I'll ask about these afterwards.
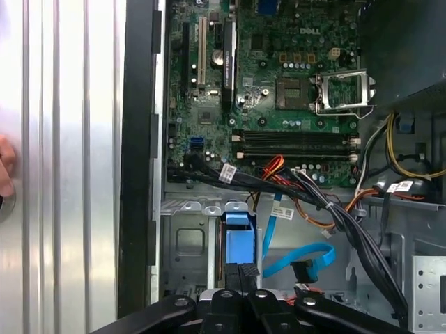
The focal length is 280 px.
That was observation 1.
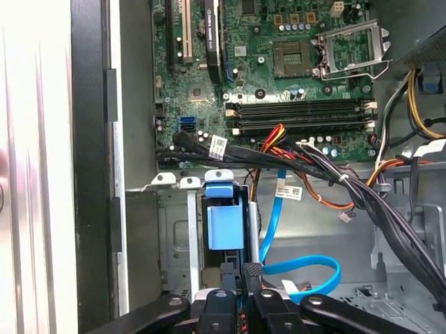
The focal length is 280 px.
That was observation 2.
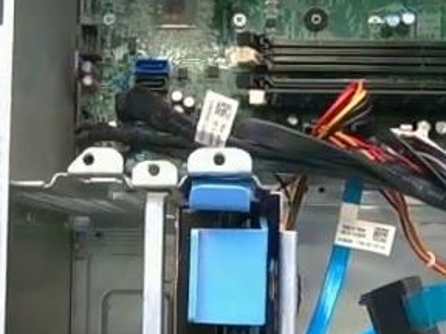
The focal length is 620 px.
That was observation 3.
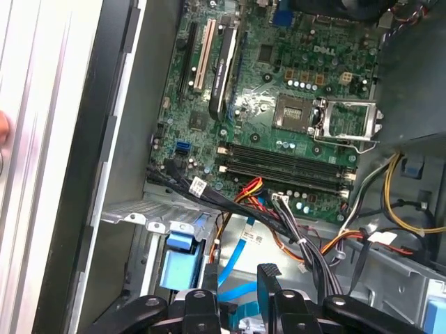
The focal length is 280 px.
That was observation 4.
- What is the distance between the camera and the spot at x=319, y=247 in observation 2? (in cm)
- 31.7 centimeters
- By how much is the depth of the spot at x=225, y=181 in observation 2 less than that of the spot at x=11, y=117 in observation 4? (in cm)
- 19.9 centimeters
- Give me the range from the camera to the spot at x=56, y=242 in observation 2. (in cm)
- 33.3 centimeters
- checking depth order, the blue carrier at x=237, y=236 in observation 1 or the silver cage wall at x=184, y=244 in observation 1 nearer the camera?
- the blue carrier
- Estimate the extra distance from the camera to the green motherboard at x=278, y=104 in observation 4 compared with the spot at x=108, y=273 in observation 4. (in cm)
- 5.0 centimeters
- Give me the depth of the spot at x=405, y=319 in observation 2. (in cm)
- 24.8 centimeters
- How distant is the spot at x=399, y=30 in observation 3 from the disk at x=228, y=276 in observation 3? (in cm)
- 20.2 centimeters
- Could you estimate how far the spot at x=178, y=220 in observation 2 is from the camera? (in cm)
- 32.3 centimeters
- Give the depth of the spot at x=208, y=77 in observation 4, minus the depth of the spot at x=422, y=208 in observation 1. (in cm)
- 9.9 centimeters
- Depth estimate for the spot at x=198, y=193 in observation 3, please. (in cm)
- 16.5 centimeters
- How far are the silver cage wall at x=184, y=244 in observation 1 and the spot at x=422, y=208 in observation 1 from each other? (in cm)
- 26.2 centimeters
